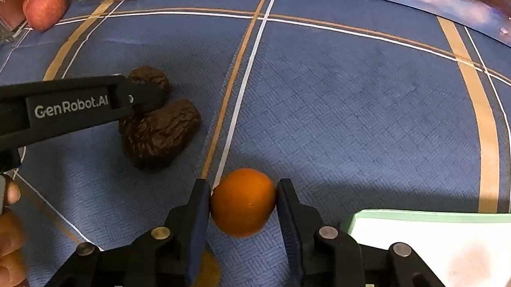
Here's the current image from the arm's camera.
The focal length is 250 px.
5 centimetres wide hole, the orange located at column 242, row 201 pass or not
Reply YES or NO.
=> YES.
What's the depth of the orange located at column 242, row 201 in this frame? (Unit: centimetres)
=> 10
